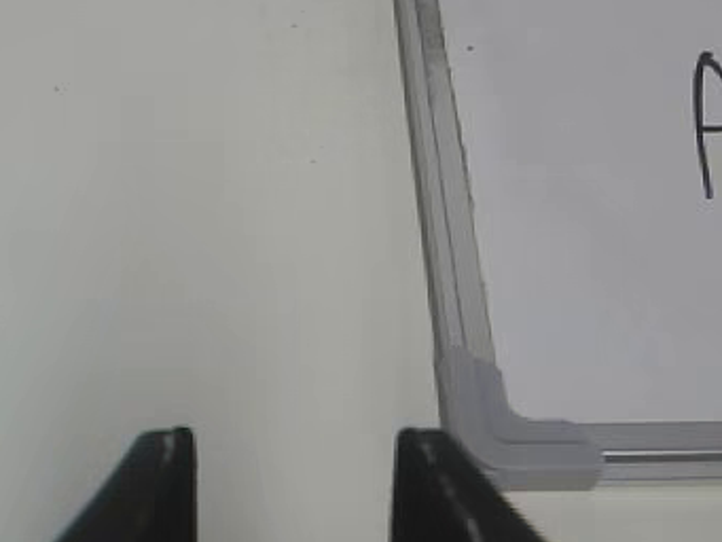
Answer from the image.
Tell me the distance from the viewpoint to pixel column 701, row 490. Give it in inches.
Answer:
It's 14.6 inches away.
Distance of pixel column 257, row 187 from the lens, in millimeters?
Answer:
436 millimeters.
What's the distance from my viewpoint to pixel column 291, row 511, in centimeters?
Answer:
I'd estimate 35.6 centimeters.
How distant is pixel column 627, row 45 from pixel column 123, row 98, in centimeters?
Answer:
They're about 22.9 centimeters apart.
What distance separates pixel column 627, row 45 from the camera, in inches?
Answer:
Roughly 19.0 inches from the viewpoint.
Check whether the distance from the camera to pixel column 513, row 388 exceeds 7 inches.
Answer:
yes
